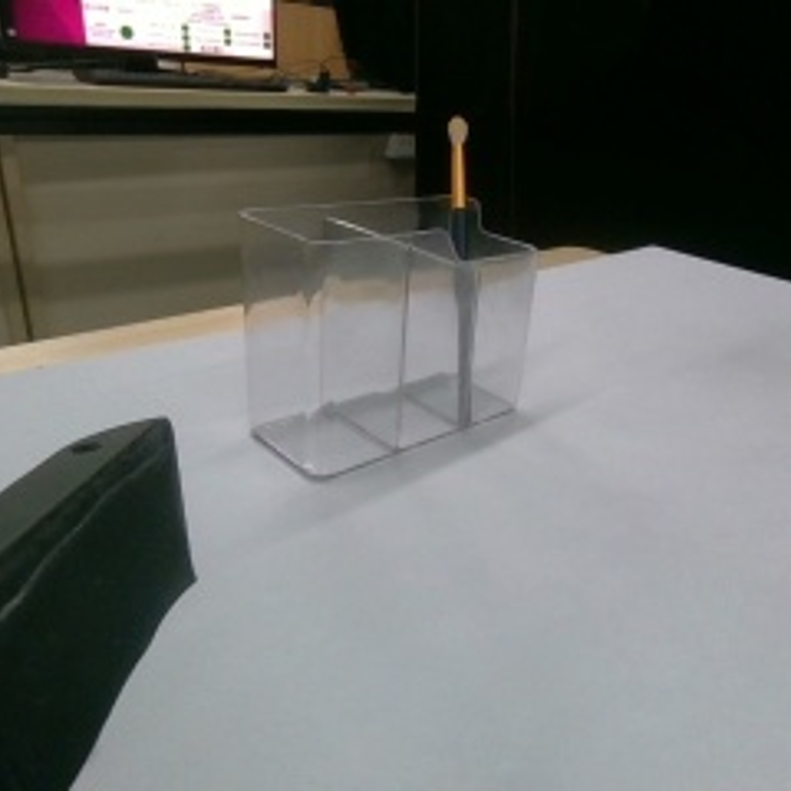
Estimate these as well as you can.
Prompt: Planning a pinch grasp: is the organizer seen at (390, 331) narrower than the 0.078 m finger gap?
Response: Nope

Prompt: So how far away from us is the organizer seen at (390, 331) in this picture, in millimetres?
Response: Roughly 289 mm

